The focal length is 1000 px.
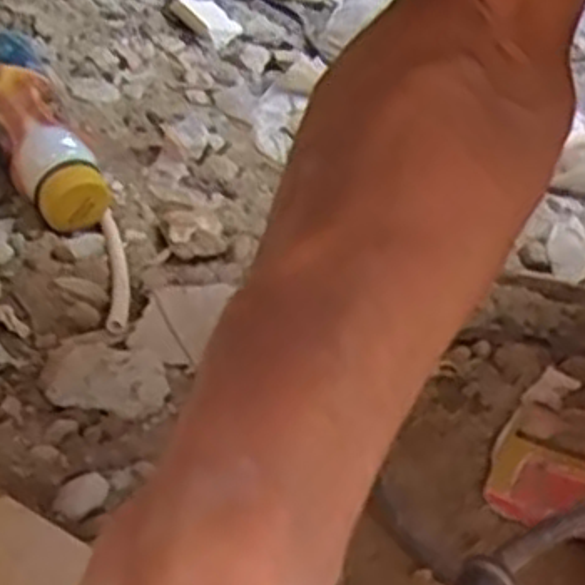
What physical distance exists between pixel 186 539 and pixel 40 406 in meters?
0.328

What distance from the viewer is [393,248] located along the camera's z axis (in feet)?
0.826

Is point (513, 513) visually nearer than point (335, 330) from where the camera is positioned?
No

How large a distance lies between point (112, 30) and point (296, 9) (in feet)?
0.606

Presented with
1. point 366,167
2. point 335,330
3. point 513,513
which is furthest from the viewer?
point 513,513

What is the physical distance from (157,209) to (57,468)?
0.232 metres

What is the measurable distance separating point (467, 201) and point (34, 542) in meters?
0.206

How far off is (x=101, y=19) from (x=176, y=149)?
236mm

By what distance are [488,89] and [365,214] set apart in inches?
3.36

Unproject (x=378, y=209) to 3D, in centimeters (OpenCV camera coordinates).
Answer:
(2.1, -2.0, 25.7)

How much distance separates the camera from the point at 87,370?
1.525ft

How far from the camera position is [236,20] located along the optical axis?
2.819 feet

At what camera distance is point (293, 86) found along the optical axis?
29.86 inches

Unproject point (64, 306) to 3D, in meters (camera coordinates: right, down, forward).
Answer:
(-0.120, 0.007, 0.518)

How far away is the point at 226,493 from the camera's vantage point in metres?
0.161

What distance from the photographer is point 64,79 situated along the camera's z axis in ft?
2.380

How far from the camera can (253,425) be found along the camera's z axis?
0.180 meters

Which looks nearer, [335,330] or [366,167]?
[335,330]

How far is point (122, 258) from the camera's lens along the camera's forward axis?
0.564 m

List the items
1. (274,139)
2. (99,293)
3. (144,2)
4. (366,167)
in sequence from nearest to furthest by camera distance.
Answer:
(366,167) → (99,293) → (274,139) → (144,2)

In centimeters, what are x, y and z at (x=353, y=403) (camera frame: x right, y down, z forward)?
(1.3, 2.3, 21.0)

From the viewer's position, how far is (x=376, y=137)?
273 millimetres
